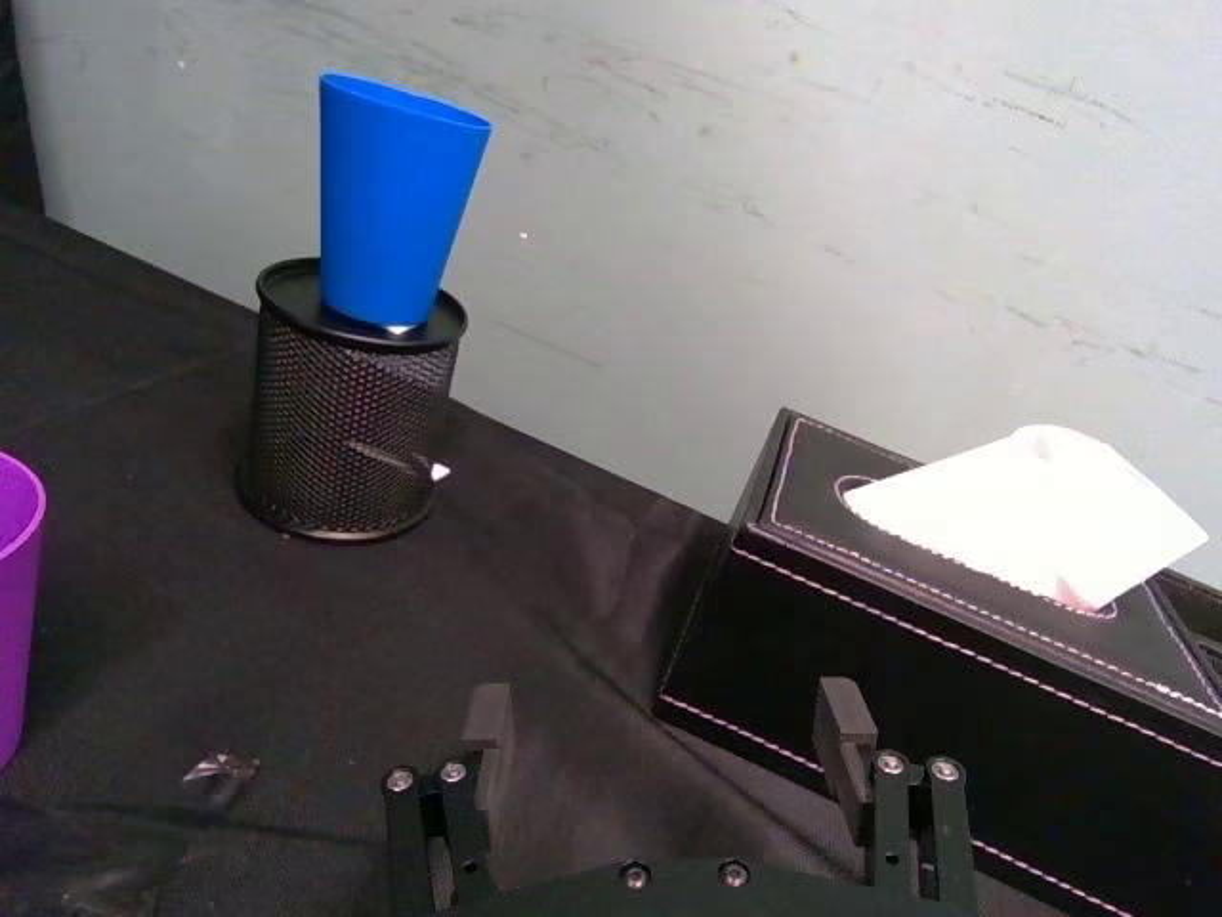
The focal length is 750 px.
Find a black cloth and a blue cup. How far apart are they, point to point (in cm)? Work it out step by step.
Black cloth: at (197, 635), depth: about 26.0 cm
Blue cup: at (401, 151), depth: about 25.8 cm
Difference across the image: about 18.2 cm
Depth difference = 26.0 - 25.8 = 0.2 cm
Straight-line distance = sqrt(difference across the image^2 + depth difference^2) = sqrt(18.2^2 + 0.2^2) = 18.2 cm
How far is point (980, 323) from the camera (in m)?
0.594
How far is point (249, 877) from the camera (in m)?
0.199
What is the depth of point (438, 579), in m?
0.322
